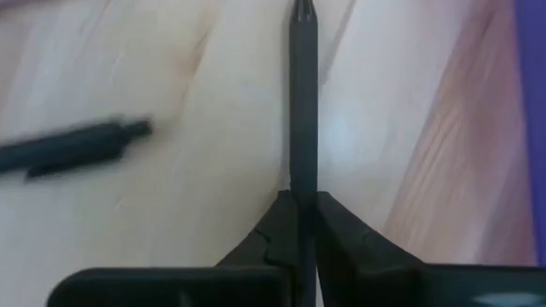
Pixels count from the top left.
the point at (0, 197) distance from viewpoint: 10.0 centimeters.
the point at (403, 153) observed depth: 12.0 centimeters.
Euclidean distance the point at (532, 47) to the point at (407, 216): 7.8 centimeters.
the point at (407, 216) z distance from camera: 12.2 centimeters.
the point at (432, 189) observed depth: 12.3 centimeters.
